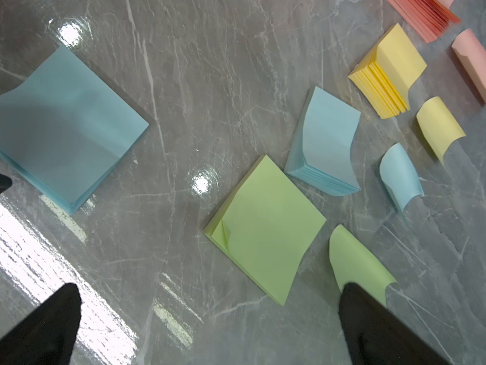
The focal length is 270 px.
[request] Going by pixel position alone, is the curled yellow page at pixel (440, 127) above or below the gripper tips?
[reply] In the photo, the curled yellow page at pixel (440, 127) is above the gripper tips.
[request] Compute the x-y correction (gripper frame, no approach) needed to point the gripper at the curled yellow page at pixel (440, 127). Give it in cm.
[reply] Move the gripper 23.6 cm right and 2.1 cm down.
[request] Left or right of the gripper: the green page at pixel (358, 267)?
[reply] Easy: right.
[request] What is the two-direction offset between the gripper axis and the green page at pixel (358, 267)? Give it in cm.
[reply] The alignment correction needed for the green page at pixel (358, 267) in the gripper frame is 13.1 cm right and 11.1 cm down.
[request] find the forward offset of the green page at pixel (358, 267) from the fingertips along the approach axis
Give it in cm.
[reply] 10.8 cm ahead.
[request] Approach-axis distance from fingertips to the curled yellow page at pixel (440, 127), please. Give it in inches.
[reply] That'd be 7.7 in.
